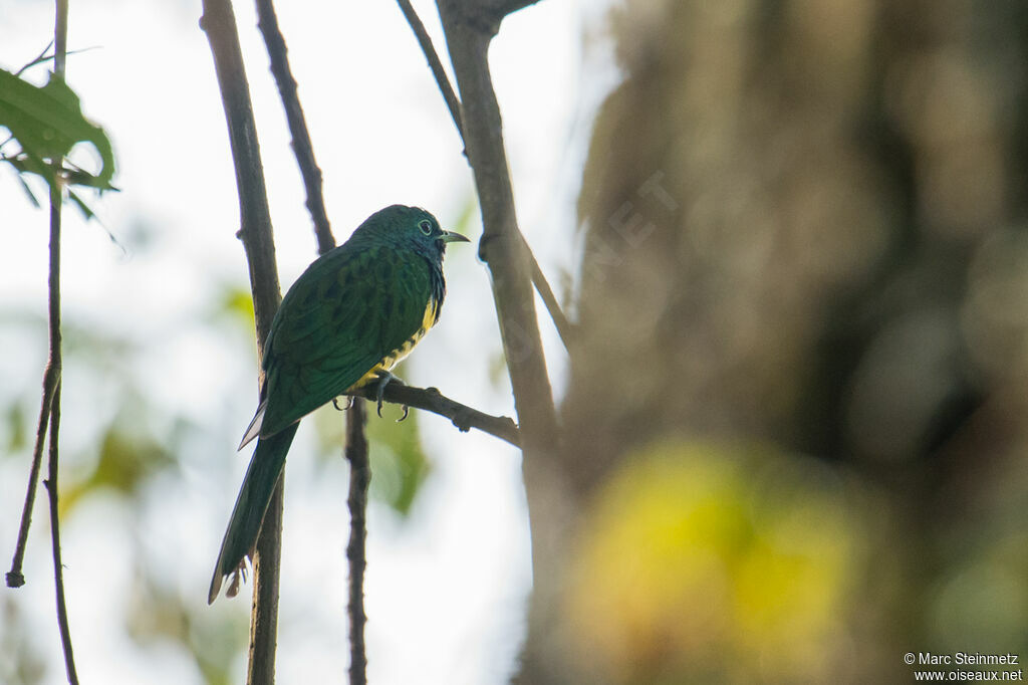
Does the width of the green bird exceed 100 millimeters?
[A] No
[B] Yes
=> [A]
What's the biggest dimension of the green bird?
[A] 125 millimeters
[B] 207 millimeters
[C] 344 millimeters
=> [B]
